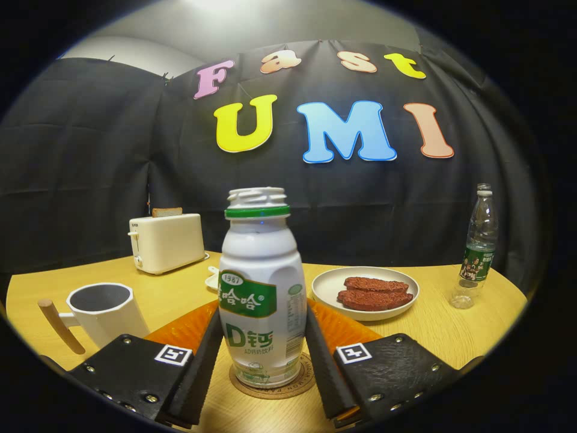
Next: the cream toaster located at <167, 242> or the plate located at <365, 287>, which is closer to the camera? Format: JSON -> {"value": "plate"}
